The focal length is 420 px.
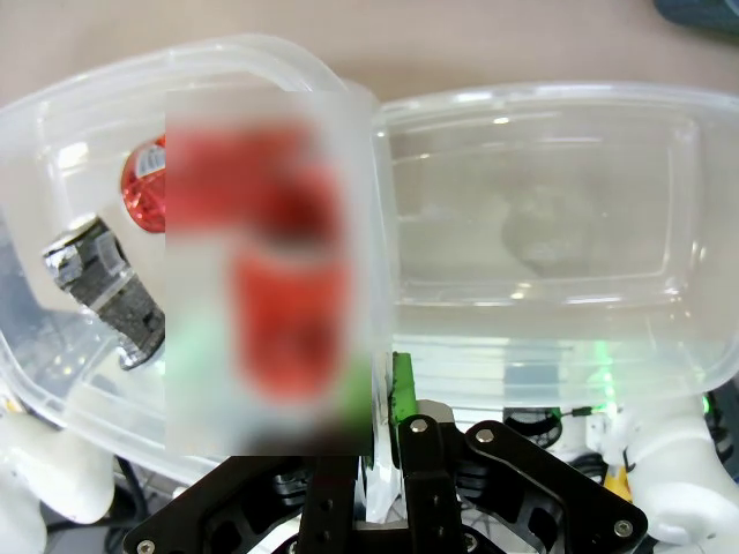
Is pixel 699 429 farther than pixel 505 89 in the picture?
Yes

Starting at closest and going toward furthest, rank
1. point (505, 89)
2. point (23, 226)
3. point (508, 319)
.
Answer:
point (505, 89) < point (508, 319) < point (23, 226)

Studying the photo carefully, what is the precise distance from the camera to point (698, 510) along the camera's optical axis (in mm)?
265

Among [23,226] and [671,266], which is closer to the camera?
[671,266]

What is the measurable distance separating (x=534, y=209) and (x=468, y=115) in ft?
0.293

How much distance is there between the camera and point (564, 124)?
0.893ft

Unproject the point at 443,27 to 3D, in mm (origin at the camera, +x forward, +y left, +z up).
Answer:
(262, -54, 188)

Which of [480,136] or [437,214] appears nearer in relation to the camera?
[480,136]

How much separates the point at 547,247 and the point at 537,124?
10.1 centimetres

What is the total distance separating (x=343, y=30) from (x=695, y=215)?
319 millimetres

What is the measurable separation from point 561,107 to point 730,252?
0.202m

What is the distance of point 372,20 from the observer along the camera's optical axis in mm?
272

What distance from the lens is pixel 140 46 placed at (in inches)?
12.75

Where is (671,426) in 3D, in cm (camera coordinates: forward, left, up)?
(34.6, -31.9, -14.9)

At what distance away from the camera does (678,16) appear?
0.200 meters

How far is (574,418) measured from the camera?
1.789 feet

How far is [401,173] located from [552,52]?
0.499 feet

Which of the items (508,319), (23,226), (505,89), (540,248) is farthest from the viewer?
(23,226)

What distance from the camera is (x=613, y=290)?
12.64 inches

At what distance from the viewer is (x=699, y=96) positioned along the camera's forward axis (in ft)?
0.736

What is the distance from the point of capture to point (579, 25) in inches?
9.17

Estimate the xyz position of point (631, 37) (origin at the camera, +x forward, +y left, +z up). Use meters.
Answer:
(0.223, -0.189, 0.180)

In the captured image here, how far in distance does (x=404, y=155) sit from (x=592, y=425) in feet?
1.540
